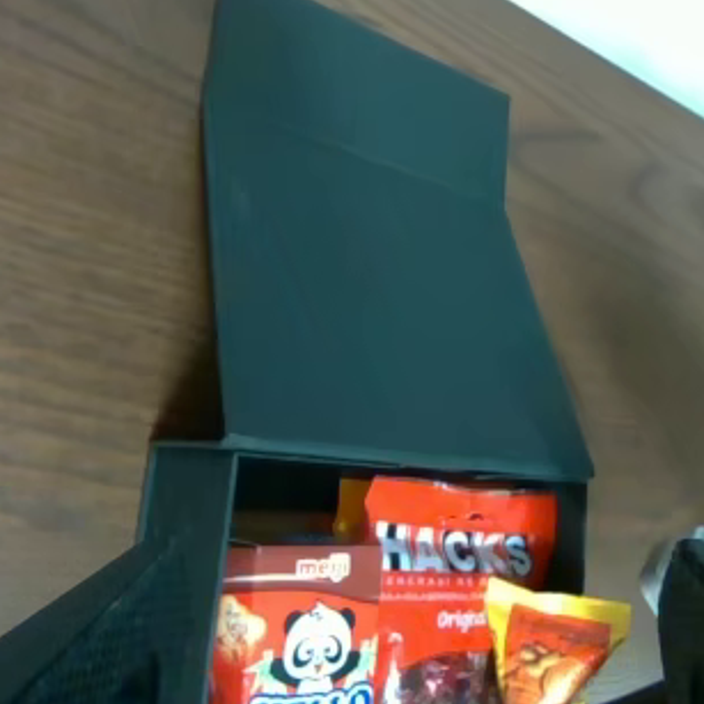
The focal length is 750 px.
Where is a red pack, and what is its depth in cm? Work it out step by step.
Pixel: (294, 652)
Edge pixels: (216, 635), (377, 635)
Apparent size = 377 - 216 = 161 px
True size ≈ 6.3 cm
Distance from the camera = focal length × true size / apparent size = 750 × 6.3 / 161 = 29.3 cm
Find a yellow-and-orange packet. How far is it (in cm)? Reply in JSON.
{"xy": [560, 631], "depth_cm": 33.0}
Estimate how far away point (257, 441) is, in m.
0.268
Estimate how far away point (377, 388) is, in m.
0.319
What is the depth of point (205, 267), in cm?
35.1
